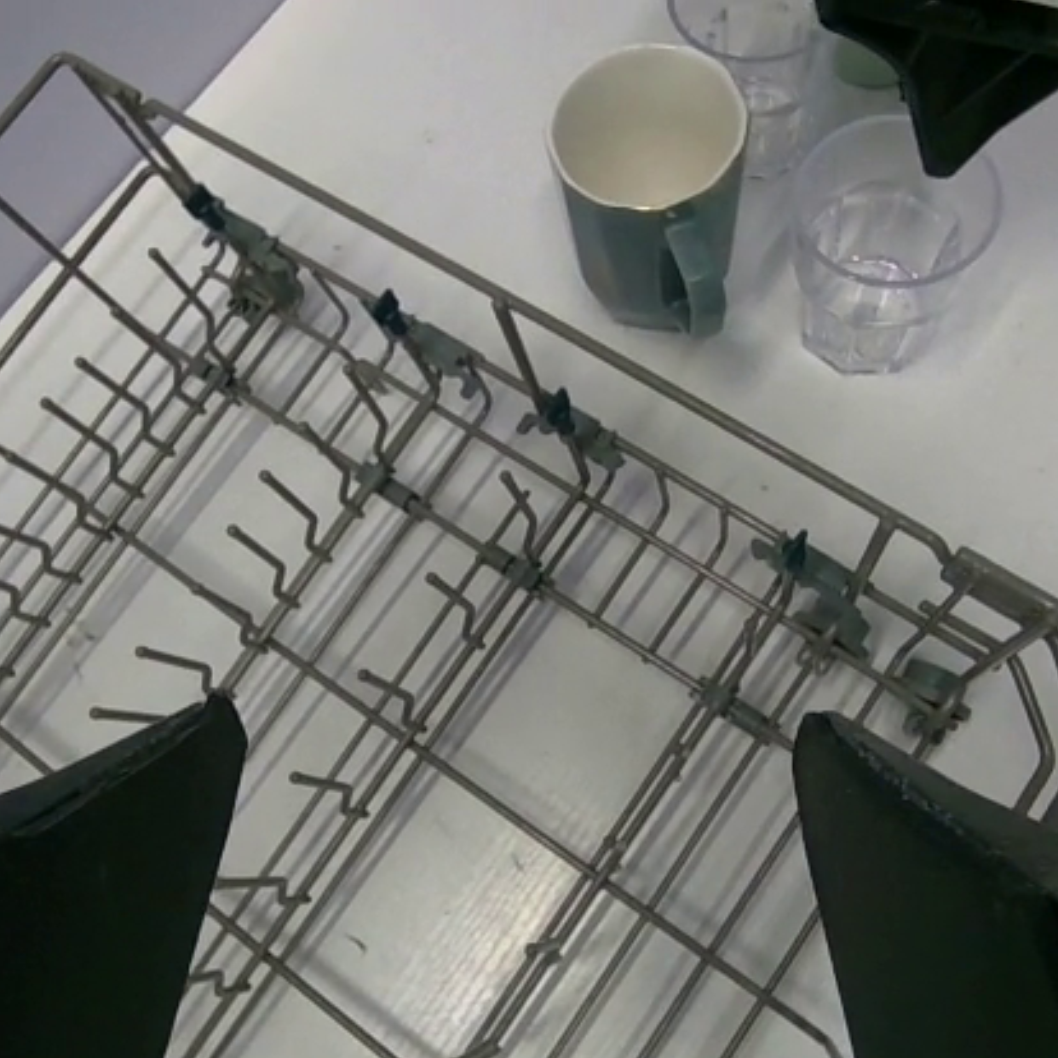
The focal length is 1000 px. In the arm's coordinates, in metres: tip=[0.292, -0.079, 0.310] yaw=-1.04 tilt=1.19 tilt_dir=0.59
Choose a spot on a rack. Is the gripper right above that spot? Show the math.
Rack: pixel (520, 606)
Spot straight below the gripper: (653, 860)
Error right in the picture ≈ -0.058 m
Error up in the picture ≈ 0.113 m
Picture right, in the arm's axes = (cos(yaw), sin(yaw)) = (cos(-1.04), sin(-1.04)) = (0.506, -0.862)
Picture up, in the arm's axes = (-sin(yaw), cos(yaw)) = (0.862, 0.506)
Move = error right * picture right + error up * picture up = -0.058 * (0.506, -0.862) + 0.113 * (0.862, 0.506) = (0.068, 0.107) m
New position = tip + move = (0.292, -0.079) + (0.068, 0.107) = (0.360, 0.028) m
Length of the move = sqrt(0.068^2 + 0.107^2) = 0.127 m
Lined up (within 0.02 m)? 0.127 >= 0.02, so no
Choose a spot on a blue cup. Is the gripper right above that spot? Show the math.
Blue cup: pixel (645, 139)
Spot straight below the gripper: (653, 860)
Error right in the picture ≈ 0.009 m
Error up in the picture ≈ 0.303 m
Picture right, in the arm's axes = (cos(yaw), sin(yaw)) = (cos(-1.04), sin(-1.04)) = (0.506, -0.862)
Picture up, in the arm's axes = (-sin(yaw), cos(yaw)) = (0.862, 0.506)
Move = error right * picture right + error up * picture up = 0.009 * (0.506, -0.862) + 0.303 * (0.862, 0.506) = (0.266, 0.146) m
New position = tip + move = (0.292, -0.079) + (0.266, 0.146) = (0.558, 0.067) m
Length of the move = sqrt(0.266^2 + 0.146^2) = 0.303 m
Lined up (within 0.02 m)? 0.303 >= 0.02, so no
